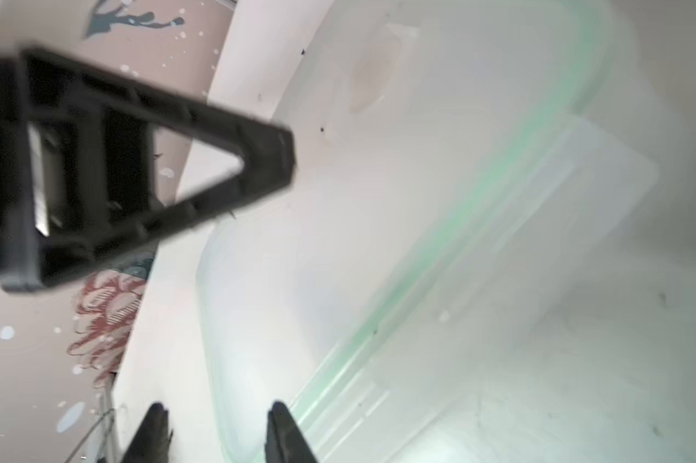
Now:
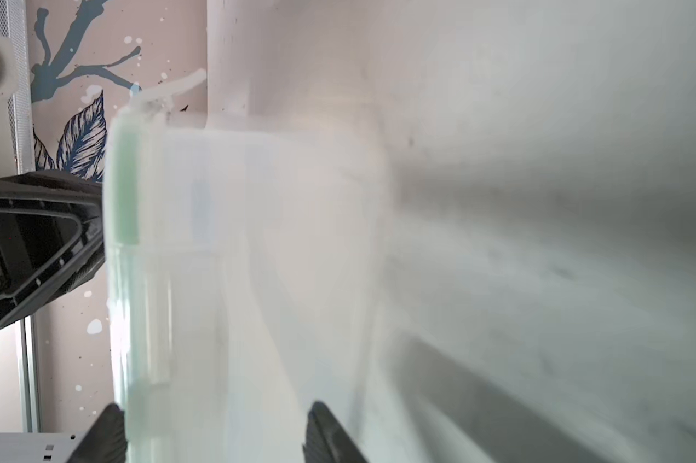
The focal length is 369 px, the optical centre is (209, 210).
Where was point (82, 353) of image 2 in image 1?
out of view
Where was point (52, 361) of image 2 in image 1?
out of view
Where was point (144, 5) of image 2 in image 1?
[151, 44]
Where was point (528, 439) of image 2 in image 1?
out of view
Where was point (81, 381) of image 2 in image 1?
out of view
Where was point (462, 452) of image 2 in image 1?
out of view
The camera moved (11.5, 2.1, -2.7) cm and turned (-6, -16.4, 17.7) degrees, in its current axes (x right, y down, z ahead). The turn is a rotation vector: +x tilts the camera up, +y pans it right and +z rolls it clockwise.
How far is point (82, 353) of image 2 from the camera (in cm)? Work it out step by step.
Match in image 1: out of view, so can't triangulate
Estimated depth ≈ 81.0 cm
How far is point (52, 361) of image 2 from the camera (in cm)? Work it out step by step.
Match in image 1: out of view, so can't triangulate
Estimated depth ≈ 80.8 cm
